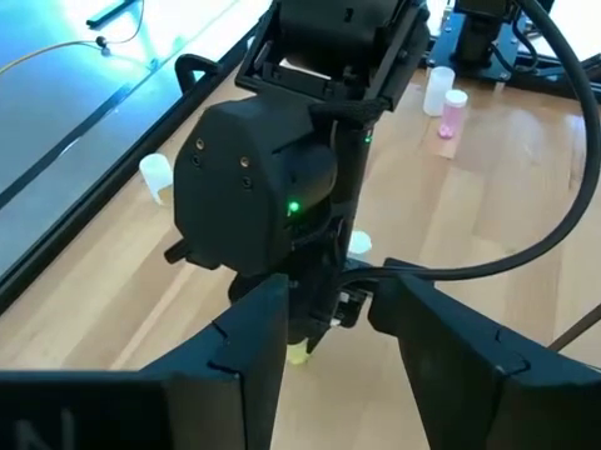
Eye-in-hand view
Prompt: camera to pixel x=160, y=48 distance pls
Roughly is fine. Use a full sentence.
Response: In camera coordinates, pixel x=160, y=48 has a depth of 246 centimetres.

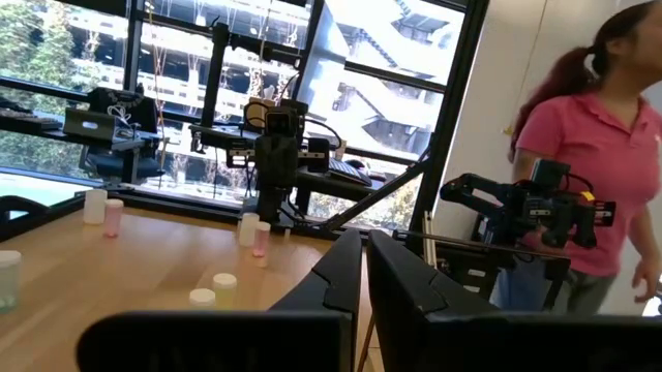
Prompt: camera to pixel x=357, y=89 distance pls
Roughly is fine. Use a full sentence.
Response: In camera coordinates, pixel x=357, y=89 has a depth of 218 centimetres.

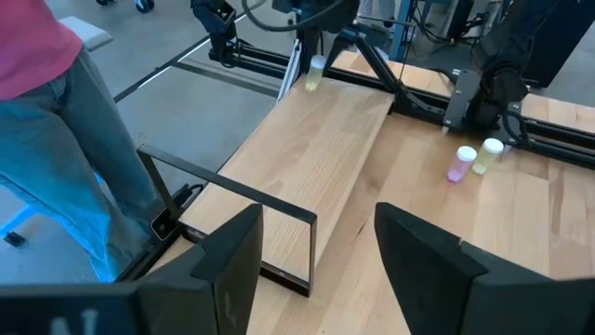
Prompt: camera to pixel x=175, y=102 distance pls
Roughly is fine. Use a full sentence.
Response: In camera coordinates, pixel x=175, y=102 has a depth of 214 centimetres.

